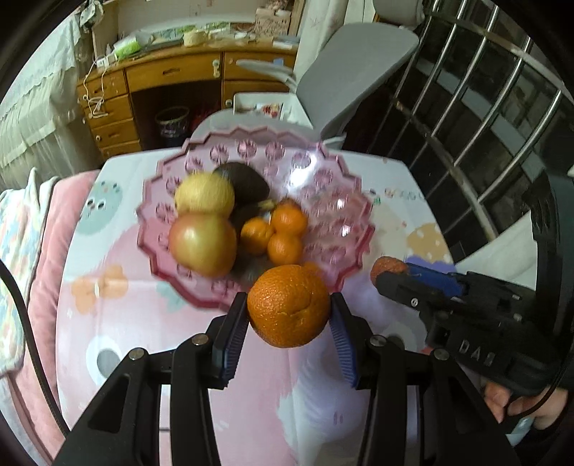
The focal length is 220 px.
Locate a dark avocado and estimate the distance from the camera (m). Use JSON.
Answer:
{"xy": [248, 181], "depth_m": 0.271}

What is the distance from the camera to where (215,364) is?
0.067 m

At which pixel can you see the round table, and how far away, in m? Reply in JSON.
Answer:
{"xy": [144, 323], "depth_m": 0.210}

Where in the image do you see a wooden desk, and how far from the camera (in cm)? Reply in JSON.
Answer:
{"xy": [161, 82], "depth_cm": 71.7}

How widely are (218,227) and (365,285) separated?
204 mm

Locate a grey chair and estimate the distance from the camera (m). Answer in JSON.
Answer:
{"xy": [344, 68], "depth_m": 0.459}

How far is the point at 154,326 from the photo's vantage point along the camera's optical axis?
0.692 feet

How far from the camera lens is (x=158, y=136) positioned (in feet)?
3.810

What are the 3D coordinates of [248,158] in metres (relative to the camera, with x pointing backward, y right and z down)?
(-0.316, -0.057, -0.129)

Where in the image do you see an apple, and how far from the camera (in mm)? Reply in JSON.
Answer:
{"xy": [203, 244], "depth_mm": 168}

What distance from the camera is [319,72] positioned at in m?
0.581

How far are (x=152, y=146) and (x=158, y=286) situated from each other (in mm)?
1318

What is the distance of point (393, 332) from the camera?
250mm

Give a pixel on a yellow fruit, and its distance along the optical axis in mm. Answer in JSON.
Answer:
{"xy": [205, 195], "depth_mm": 211}

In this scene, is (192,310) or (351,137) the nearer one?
(192,310)

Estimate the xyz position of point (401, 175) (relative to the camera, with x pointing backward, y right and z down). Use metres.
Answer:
(-0.420, 0.253, -0.148)

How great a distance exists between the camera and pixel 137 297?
0.728 feet

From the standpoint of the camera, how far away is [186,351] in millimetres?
67

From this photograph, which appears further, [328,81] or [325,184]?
[328,81]

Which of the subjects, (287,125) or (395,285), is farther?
(287,125)

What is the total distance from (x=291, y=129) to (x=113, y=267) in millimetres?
406

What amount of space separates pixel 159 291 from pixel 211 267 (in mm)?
115

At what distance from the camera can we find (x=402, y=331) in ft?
0.827
